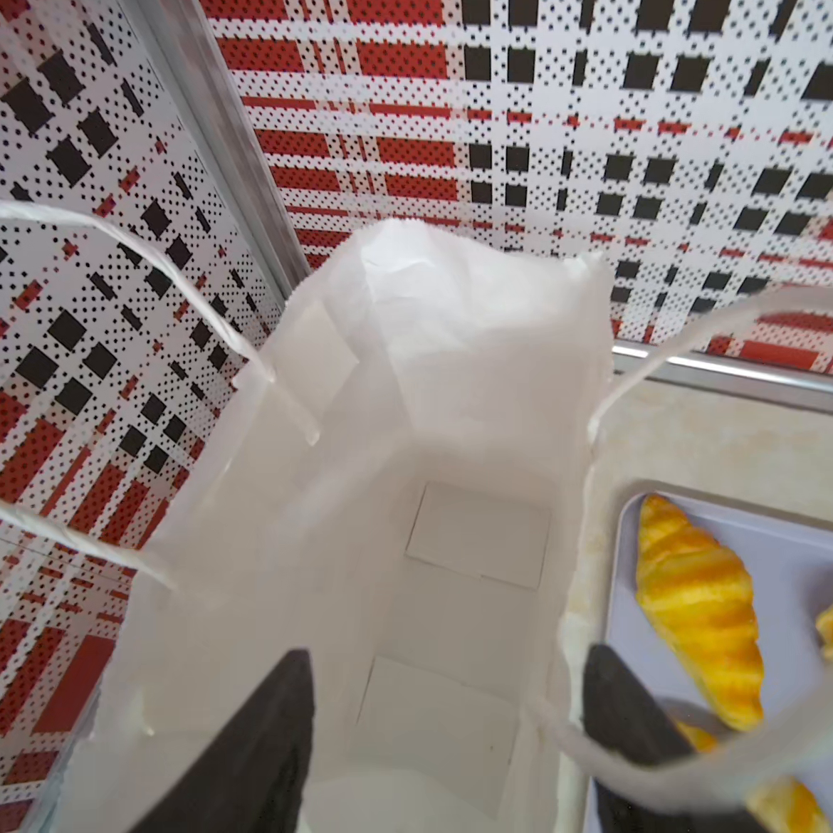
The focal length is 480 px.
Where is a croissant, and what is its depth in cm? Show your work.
Location: (691, 576)
Edges: (663, 638), (748, 576)
Size in the image = sqrt((748 - 663)^2 + (638 - 576)^2) = 105 px
Physical size: about 7.2 cm
Depth = focal length * physical size / size in the image = 480 * 7.2 / 105 = 32.9 cm
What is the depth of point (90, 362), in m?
0.357
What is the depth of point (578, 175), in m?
0.389
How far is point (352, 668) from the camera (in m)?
0.339
